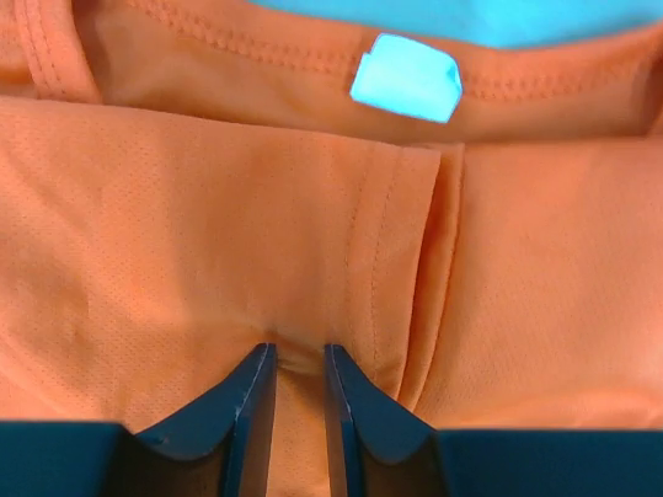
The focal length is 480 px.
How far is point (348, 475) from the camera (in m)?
0.075
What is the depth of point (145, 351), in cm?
13.3
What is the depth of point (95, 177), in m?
0.123
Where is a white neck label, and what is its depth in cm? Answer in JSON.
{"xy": [407, 76], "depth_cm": 12.3}
